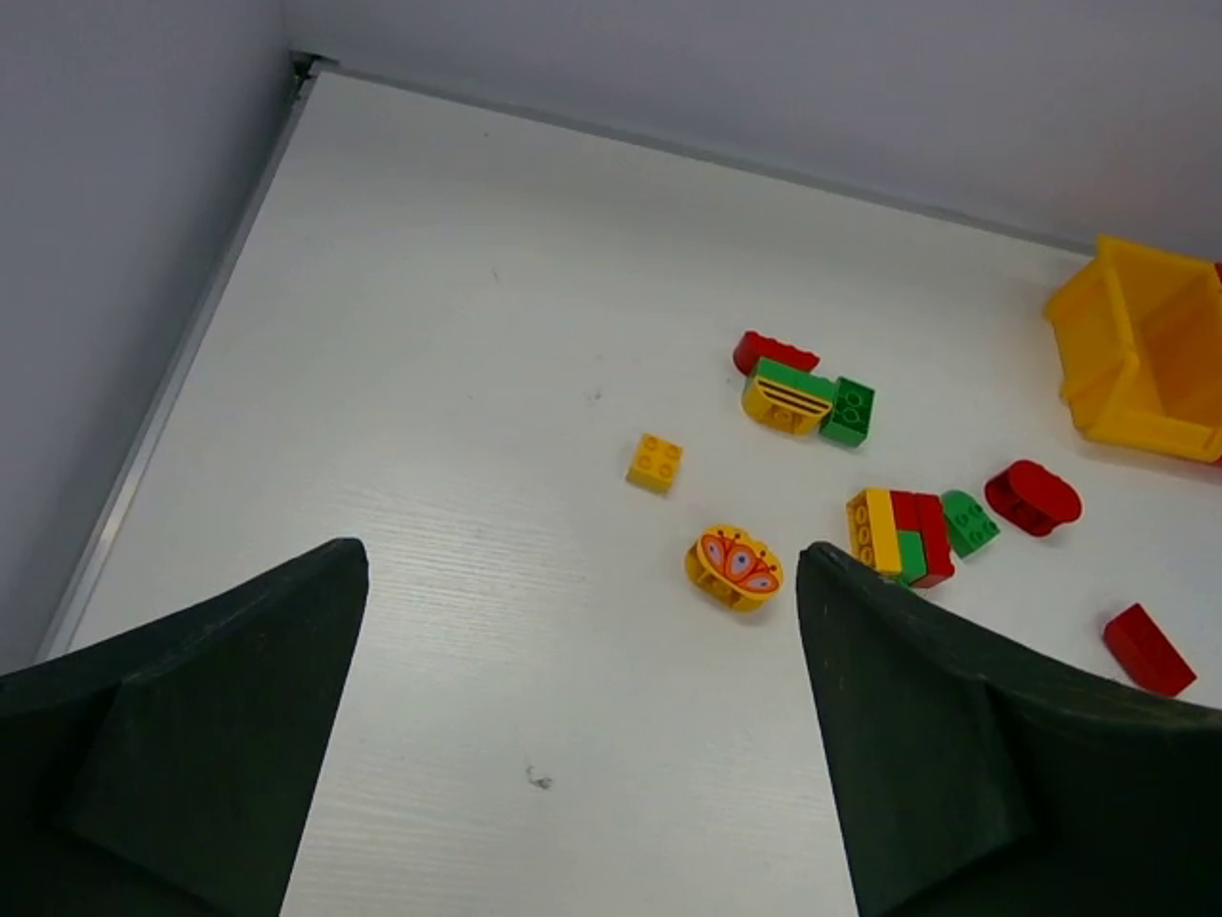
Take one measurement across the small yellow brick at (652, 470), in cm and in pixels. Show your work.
Real size ≈ 3.5 cm
Edge pixels: (646, 488), (664, 442)
Apparent size = √((664 - 646)² + (488 - 442)²) = 49 px
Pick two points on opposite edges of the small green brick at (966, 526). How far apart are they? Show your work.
Real size ≈ 4.7 cm
Edge pixels: (941, 495), (982, 546)
Apparent size = √((982 - 941)² + (546 - 495)²) = 65 px
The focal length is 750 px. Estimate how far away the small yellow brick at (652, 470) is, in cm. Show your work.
Distance from the camera = focal length × real size / apparent size = 750 × 3.5 / 49 = 53.6 cm
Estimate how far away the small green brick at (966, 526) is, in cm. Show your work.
Distance from the camera = focal length × real size / apparent size = 750 × 4.7 / 65 = 54.2 cm
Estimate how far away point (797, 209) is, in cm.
70.1
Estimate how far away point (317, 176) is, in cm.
61.4
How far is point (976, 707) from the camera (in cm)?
7.6
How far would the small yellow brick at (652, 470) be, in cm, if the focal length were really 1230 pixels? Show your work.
Distance from the camera = focal length × real size / apparent size = 1230 × 3.5 / 49 = 87.9 cm
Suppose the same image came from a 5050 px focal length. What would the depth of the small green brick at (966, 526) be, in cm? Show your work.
Distance from the camera = focal length × real size / apparent size = 5050 × 4.7 / 65 = 365.2 cm
